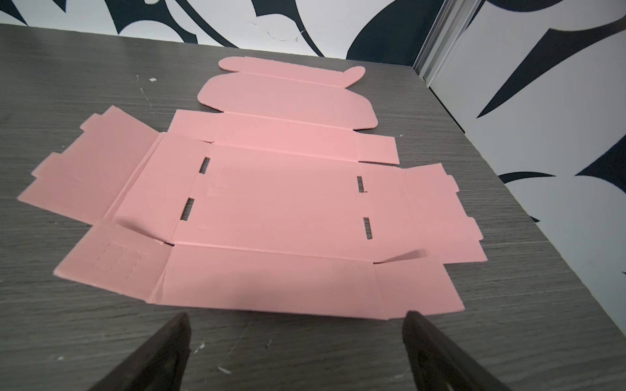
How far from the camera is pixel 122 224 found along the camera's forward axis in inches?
5.78

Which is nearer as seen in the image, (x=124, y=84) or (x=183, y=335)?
(x=183, y=335)

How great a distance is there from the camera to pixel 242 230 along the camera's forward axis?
0.534 feet

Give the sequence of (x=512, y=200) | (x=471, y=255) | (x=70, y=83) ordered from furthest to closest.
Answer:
(x=70, y=83) → (x=512, y=200) → (x=471, y=255)

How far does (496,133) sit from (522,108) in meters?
0.04

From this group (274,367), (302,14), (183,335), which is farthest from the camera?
(302,14)

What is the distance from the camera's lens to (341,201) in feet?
0.63

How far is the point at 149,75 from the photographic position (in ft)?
0.89

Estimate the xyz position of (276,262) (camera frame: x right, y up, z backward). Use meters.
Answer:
(-0.016, -0.042, -0.150)

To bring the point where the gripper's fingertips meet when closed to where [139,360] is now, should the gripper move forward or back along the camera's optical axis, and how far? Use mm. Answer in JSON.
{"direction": "back", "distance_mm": 27}

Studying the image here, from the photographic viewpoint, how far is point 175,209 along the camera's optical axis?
0.16 metres

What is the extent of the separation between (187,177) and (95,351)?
0.12m

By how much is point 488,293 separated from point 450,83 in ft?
1.20

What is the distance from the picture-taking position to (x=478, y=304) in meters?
0.16

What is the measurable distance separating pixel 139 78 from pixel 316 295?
308 mm

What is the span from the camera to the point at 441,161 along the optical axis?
0.24m

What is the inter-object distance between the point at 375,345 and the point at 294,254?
0.07 m

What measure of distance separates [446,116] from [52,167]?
1.339ft

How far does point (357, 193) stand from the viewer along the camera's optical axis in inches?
7.81

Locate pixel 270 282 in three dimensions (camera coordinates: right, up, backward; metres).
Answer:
(-0.018, -0.051, -0.141)

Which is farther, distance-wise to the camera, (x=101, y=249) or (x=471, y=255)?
(x=471, y=255)

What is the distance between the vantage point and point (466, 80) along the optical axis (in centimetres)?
35.8

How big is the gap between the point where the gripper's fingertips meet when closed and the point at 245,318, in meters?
0.05

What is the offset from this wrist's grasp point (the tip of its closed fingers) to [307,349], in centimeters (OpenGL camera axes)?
(0.6, -3.3, -3.4)

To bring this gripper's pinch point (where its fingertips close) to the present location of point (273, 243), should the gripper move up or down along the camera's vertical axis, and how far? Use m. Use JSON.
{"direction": "up", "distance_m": 0.019}

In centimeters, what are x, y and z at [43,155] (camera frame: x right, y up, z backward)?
(-21.6, 3.4, -18.5)
